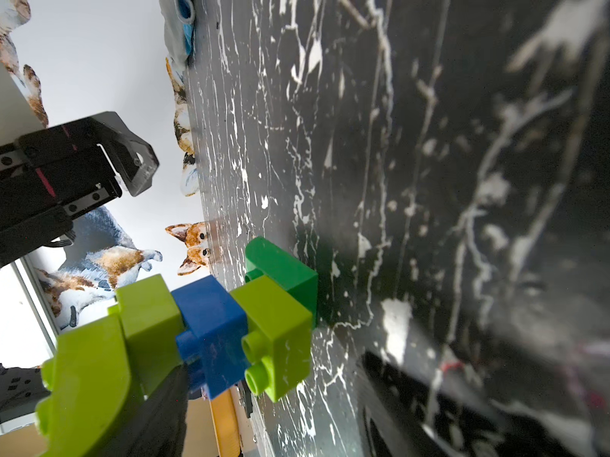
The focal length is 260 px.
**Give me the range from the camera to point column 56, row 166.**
17.1 centimetres

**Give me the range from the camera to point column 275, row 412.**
24.0 centimetres

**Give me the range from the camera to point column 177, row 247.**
65.6 centimetres

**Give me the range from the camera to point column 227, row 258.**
34.5 centimetres

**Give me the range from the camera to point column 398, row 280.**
7.4 centimetres

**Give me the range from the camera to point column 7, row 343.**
53.8 centimetres

